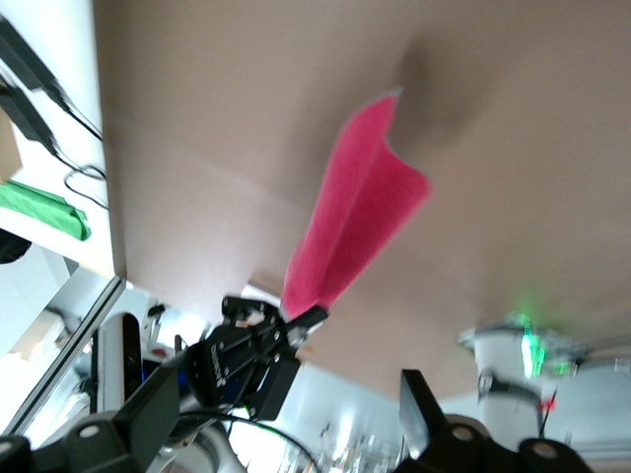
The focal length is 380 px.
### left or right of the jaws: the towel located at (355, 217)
Right

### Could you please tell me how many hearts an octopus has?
Three hearts

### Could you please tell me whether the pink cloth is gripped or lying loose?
The pink cloth is gripped at one end by a black gripper.

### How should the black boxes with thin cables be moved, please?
Please hold them by their bodies and avoid pulling or snagging the cables.

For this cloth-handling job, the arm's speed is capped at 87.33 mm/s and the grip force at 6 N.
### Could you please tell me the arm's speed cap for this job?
87.33 mm/s

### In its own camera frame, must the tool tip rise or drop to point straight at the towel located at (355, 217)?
Up

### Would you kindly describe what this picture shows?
A tilted view of a robot workspace shows a black gripper holding a pink cloth over a brownish surface, with a green cloth and black boxes with cables on the left and another robot arm on the right.

